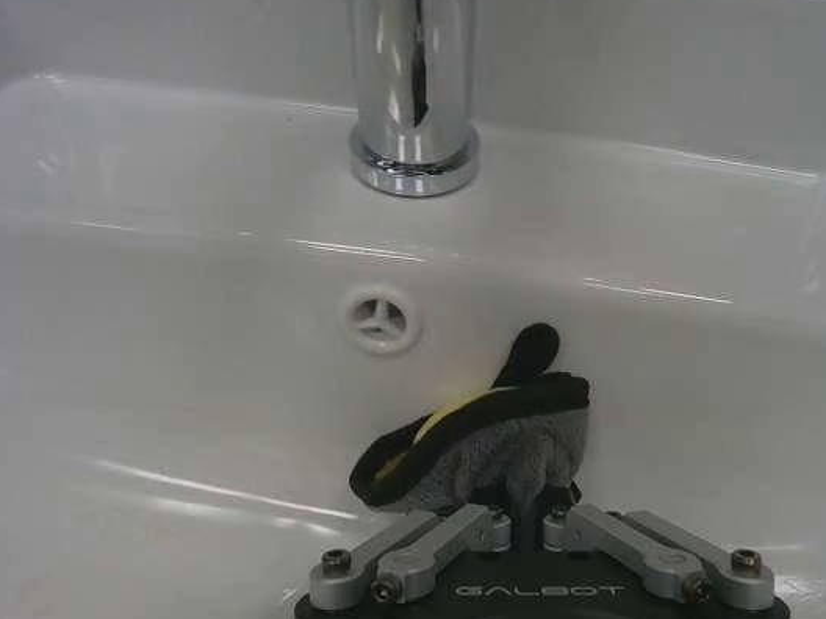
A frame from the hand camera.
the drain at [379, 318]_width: 29 mm
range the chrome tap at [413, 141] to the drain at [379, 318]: 65 mm
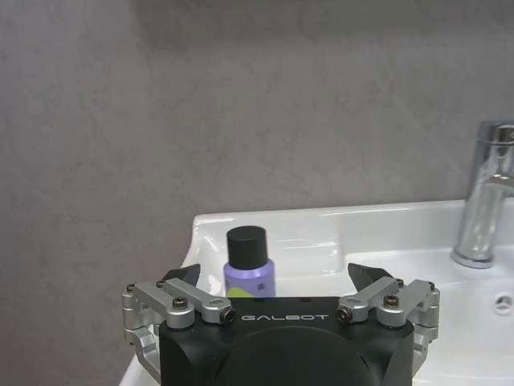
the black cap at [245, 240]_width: 31 mm
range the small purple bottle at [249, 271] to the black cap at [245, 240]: 26 mm
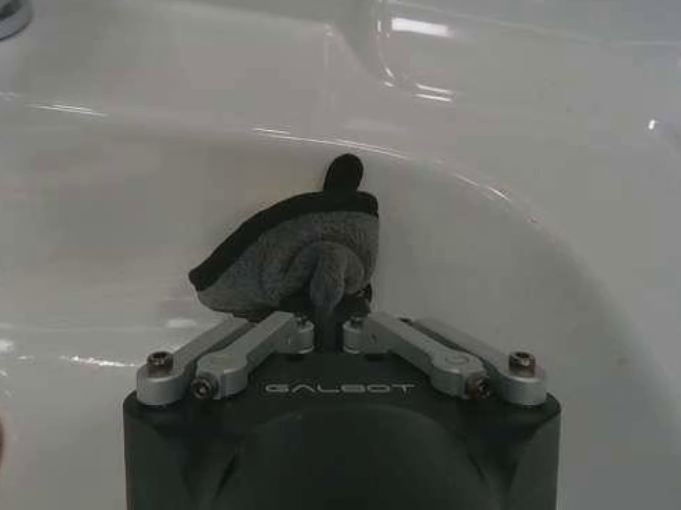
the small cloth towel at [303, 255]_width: 45 mm
